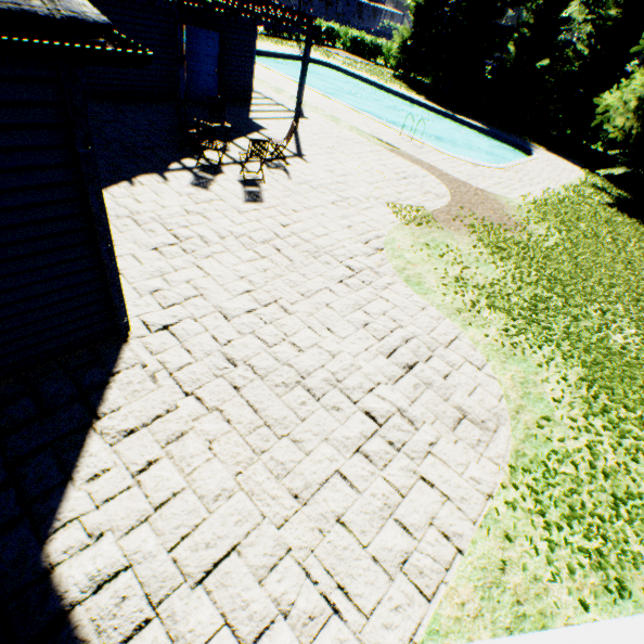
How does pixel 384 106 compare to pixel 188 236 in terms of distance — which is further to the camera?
pixel 384 106

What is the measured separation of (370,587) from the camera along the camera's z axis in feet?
11.2

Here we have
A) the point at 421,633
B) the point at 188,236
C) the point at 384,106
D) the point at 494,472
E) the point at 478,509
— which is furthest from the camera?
the point at 384,106

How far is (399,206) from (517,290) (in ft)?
13.2

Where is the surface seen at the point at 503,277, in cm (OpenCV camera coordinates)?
(449, -112, 864)

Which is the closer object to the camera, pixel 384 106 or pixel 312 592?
pixel 312 592

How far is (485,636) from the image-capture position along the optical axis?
3337mm

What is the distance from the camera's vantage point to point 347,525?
148 inches

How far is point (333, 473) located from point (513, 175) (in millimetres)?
17323

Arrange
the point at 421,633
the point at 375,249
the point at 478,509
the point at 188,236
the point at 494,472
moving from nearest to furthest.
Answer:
1. the point at 421,633
2. the point at 478,509
3. the point at 494,472
4. the point at 188,236
5. the point at 375,249

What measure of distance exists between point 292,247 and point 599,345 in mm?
6855

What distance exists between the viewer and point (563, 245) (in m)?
11.2

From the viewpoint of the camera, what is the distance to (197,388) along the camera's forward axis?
4.51 m

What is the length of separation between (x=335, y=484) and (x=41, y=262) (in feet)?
13.0

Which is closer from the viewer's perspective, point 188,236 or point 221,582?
point 221,582

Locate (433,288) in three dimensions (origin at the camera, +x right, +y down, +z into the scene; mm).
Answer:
(2424, -724, 7602)

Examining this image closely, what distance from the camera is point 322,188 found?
10141 mm

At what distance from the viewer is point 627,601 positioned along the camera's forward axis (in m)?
3.88

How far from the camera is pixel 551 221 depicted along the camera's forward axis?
12.5m

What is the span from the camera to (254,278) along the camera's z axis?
6.43m

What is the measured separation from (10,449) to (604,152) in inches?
1493

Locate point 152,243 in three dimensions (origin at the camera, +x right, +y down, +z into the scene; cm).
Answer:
(-318, -147, 647)

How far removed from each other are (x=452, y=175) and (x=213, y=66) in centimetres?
994
